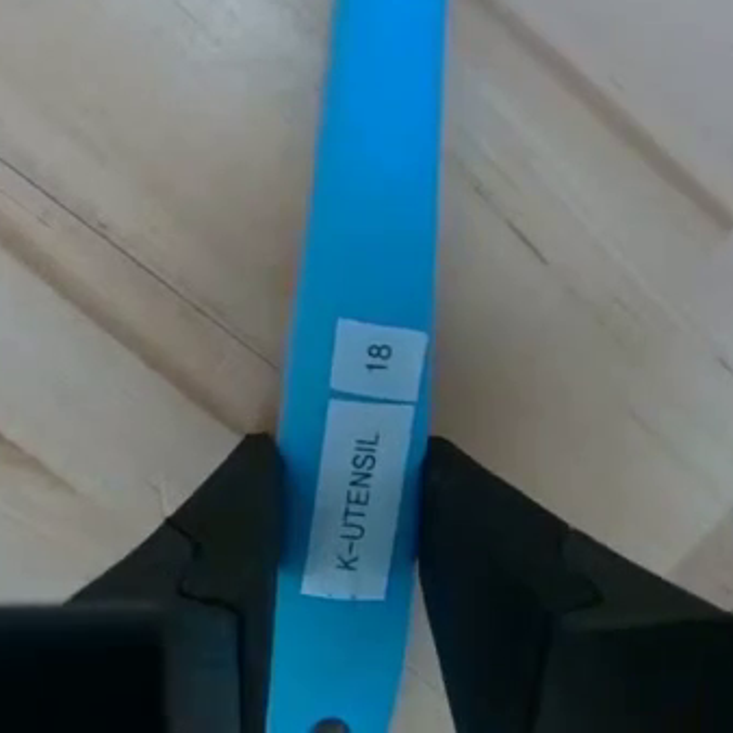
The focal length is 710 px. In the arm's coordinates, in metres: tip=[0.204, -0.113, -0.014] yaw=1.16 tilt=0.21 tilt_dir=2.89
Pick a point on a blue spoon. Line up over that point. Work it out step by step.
Blue spoon: at (361, 278)
Spot straight below the gripper: (349, 464)
Offset right in the picture: about 0.001 m
Offset up in the picture: about 0.029 m
Picture right, in the arm's axes = (cos(yaw), sin(yaw)) = (cos(1.16), sin(1.16)) = (0.399, 0.917)
Picture up, in the arm's axes = (-sin(yaw), cos(yaw)) = (-0.917, 0.399)
Move = offset right * picture right + offset up * picture up = 0.001 * (0.399, 0.917) + 0.029 * (-0.917, 0.399) = (-0.026, 0.012) m
Target = tip + move = (0.204, -0.113) + (-0.026, 0.012) = (0.178, -0.101) m
Length of the move = sqrt((-0.026)^2 + 0.012^2) = 0.029 m
Lined up to begin with (within 0.02 m)? 0.029 >= 0.02, so no
